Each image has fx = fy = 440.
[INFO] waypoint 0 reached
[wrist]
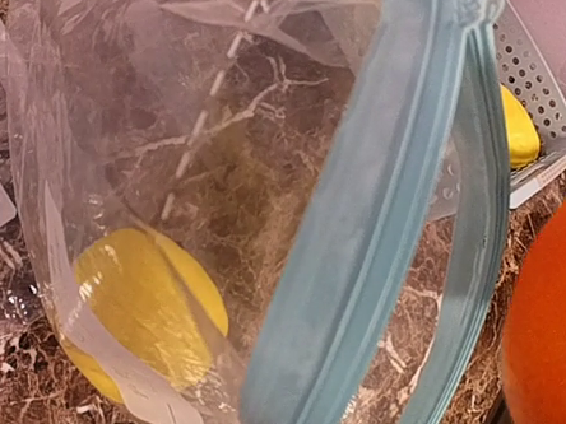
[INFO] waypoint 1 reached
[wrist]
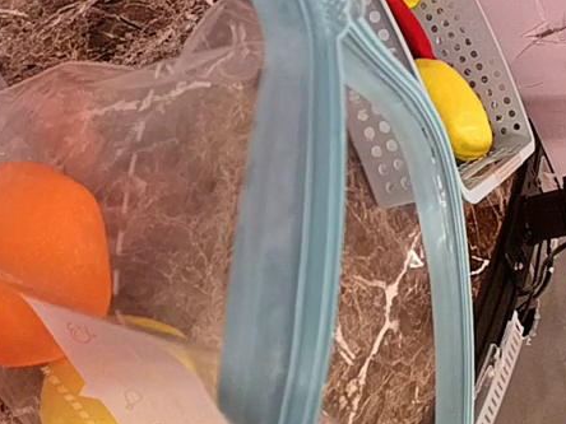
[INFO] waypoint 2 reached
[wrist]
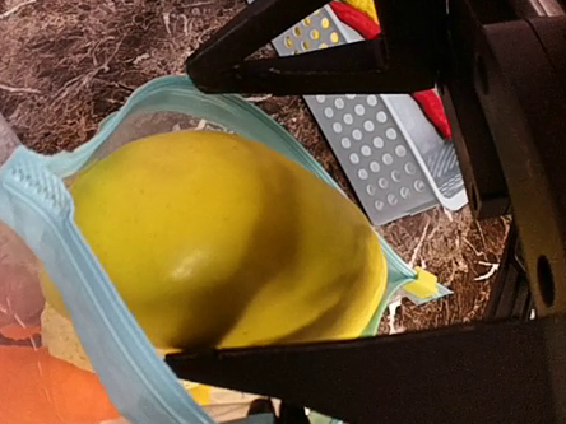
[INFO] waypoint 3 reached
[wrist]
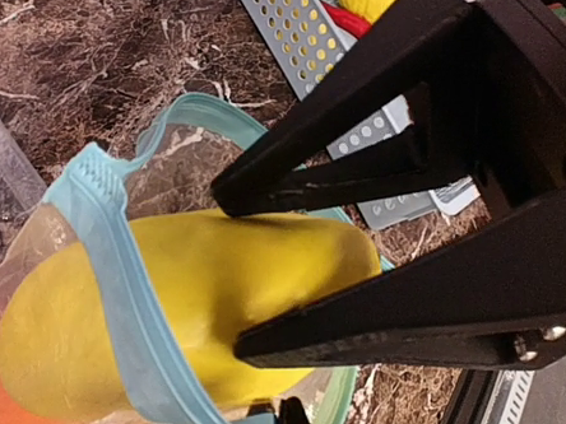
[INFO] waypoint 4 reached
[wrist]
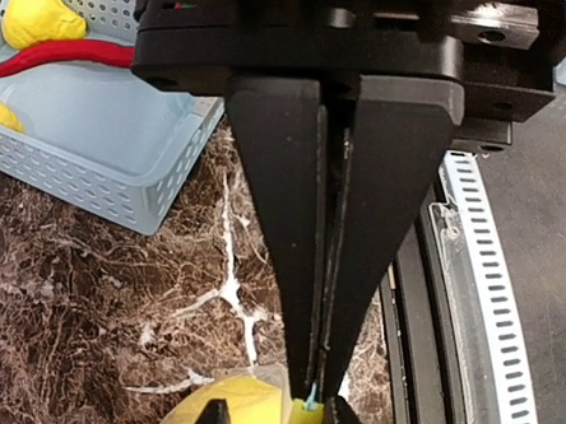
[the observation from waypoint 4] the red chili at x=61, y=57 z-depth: 375 millimeters
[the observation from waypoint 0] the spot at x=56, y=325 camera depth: 211 millimeters
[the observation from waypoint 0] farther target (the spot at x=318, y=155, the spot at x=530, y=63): The spot at x=530, y=63
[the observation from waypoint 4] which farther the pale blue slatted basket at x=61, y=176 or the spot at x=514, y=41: The pale blue slatted basket at x=61, y=176
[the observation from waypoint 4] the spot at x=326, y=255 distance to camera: 91 millimeters
